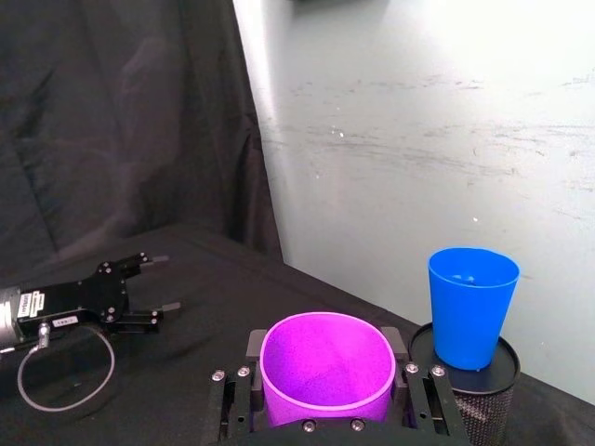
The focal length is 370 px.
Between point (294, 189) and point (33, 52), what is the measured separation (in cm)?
64.6

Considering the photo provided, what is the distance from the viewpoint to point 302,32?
2.741 feet

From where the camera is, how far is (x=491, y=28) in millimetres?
567

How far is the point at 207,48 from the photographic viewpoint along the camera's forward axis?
0.849m

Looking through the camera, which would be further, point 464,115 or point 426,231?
point 426,231

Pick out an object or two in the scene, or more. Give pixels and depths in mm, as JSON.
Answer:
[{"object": "blue cup", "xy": [469, 306], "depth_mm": 255}]

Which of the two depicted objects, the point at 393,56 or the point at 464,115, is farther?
the point at 393,56

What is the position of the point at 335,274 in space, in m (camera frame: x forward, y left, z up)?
(1.029, -0.107, -0.143)

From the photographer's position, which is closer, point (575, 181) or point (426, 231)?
point (575, 181)

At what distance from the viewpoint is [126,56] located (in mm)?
762

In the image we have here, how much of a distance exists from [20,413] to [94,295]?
0.528 ft

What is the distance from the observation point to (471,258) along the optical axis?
30.1cm

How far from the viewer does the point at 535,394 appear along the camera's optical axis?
36.8 centimetres

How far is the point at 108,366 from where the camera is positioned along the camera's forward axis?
0.459 m

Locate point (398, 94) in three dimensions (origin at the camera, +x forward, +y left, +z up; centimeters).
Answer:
(71.6, -19.9, 25.4)

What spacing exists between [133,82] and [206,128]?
18.4 centimetres

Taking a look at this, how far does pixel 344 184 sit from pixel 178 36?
50.1cm

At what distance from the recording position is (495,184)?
63.9 cm
